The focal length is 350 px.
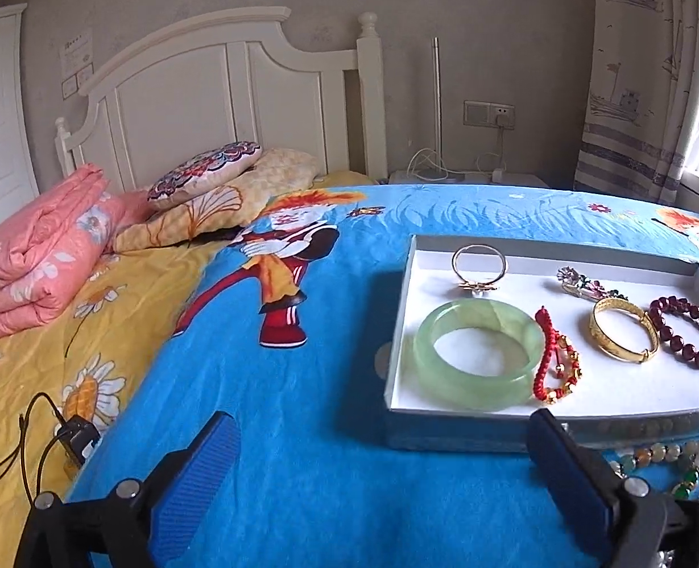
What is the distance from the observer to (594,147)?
0.75 metres

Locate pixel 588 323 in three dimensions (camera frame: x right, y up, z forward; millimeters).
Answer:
(167, -25, 205)

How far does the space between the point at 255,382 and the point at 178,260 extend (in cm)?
67.4

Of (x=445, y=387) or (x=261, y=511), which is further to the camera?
(x=445, y=387)

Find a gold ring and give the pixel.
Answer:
[479, 267]

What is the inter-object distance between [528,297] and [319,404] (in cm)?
16.9

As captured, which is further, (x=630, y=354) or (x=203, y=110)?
(x=203, y=110)

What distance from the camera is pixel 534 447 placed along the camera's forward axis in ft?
0.30

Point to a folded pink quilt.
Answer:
(37,272)

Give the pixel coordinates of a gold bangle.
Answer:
(624,329)

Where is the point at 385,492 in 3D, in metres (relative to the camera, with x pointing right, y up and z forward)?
(0.015, -0.091, 0.135)

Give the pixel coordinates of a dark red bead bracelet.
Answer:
[691, 332]

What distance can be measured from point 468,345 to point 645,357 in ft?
0.41

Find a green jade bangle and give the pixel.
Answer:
(478, 361)

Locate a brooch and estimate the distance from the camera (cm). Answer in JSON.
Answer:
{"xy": [583, 284], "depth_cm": 23.0}

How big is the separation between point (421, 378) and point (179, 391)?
0.15 meters

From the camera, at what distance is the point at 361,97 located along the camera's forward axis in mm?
1011

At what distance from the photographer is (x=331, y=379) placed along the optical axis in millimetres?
197

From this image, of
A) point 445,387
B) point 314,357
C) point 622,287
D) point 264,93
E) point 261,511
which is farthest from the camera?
point 264,93

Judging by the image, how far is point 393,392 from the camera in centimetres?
14.5

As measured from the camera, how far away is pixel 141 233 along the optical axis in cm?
86.6

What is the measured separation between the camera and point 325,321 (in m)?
0.24

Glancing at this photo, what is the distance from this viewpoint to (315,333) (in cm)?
23.4
